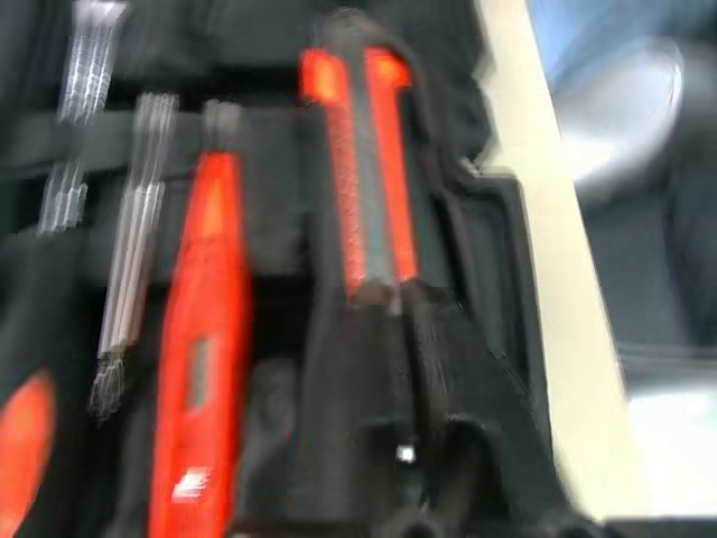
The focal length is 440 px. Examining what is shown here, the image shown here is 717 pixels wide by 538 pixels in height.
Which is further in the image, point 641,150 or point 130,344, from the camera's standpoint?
point 641,150

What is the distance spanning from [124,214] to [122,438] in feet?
0.190

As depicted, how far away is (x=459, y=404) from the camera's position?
0.060 m

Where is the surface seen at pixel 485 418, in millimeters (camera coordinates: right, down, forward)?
(17, 20, 59)

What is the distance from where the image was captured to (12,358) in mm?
98

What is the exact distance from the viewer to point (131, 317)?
0.111m

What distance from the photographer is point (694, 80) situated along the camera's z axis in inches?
11.20

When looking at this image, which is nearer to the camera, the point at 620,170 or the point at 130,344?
the point at 130,344

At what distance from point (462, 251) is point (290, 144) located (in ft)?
0.191

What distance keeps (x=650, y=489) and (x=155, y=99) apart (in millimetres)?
186

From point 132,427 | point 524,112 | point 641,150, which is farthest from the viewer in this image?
point 641,150

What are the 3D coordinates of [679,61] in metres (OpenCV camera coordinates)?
(0.213, -0.142, 0.290)

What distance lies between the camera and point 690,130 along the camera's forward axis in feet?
0.937

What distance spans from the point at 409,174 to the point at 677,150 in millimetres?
269

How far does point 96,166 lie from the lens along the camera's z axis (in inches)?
4.93

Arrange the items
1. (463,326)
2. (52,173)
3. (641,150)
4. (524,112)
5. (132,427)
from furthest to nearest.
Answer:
(641,150) → (524,112) → (52,173) → (132,427) → (463,326)

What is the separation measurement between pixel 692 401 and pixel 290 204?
28.4cm

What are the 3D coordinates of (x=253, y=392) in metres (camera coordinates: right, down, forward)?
(-0.025, 0.029, 0.106)

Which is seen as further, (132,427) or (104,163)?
(104,163)

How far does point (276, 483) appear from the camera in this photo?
0.321ft

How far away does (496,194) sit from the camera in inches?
4.71

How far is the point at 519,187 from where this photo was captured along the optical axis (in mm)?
120

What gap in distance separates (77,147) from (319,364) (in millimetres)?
110
